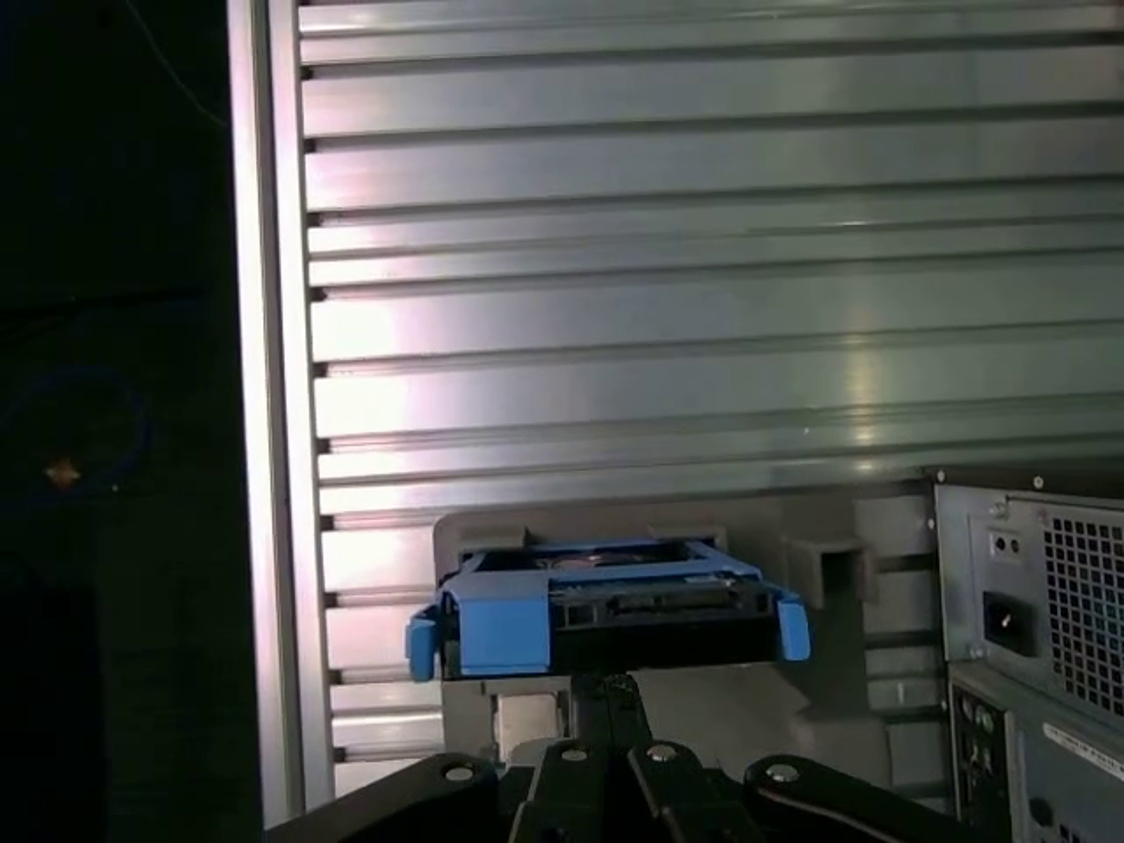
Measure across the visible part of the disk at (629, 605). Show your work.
Real span ≈ 11.5 cm
Edge pixels: (409, 620), (796, 595)
Span in the image = √((796 − 409)² + (620 − 595)²) = 388 px
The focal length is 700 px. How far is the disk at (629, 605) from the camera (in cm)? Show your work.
Distance = focal length × real span / span in the image = 700 × 11.5 / 388 = 20.7 cm
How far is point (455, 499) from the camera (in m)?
0.360
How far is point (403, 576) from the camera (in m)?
0.358
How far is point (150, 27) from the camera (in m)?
1.180
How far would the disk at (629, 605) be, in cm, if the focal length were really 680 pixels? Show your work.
Distance = focal length × real span / span in the image = 680 × 11.5 / 388 = 20.2 cm
